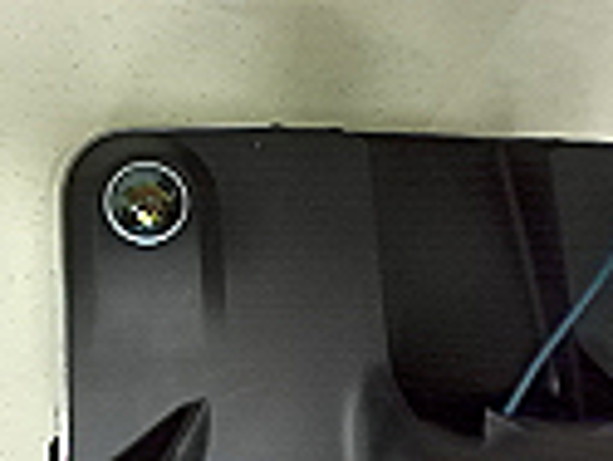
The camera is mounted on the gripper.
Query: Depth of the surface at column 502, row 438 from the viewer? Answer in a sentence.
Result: Looking through the camera, the surface at column 502, row 438 is about 27.2 centimetres away.
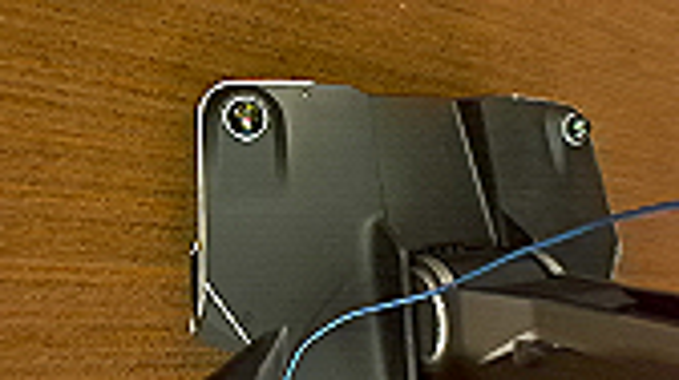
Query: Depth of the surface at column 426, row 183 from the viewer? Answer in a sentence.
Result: Looking through the camera, the surface at column 426, row 183 is about 54.4 centimetres away.
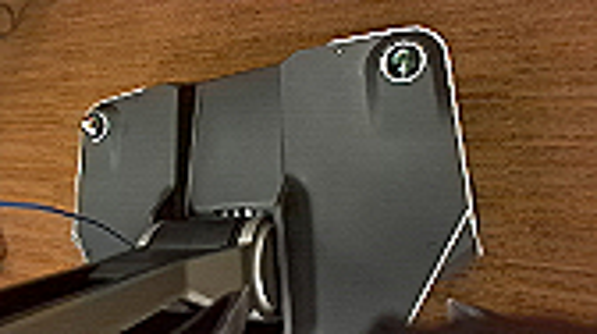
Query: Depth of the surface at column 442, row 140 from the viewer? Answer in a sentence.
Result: Looking through the camera, the surface at column 442, row 140 is about 39.6 centimetres away.
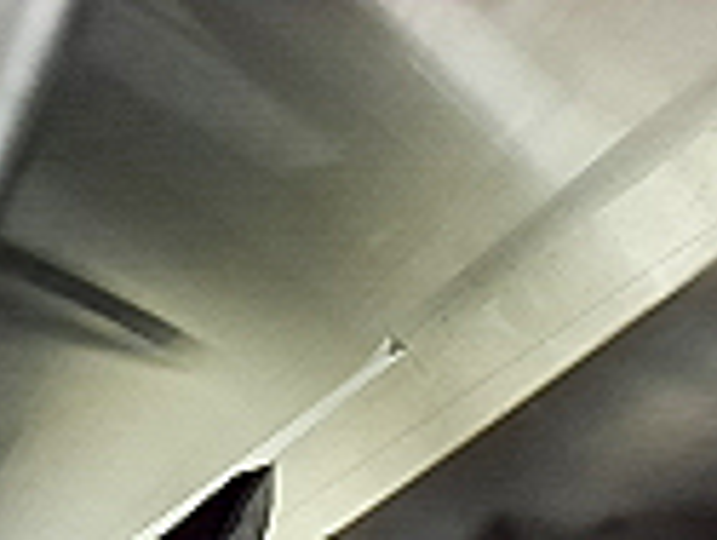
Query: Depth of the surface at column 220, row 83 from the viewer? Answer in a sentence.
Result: Looking through the camera, the surface at column 220, row 83 is about 16.3 centimetres away.
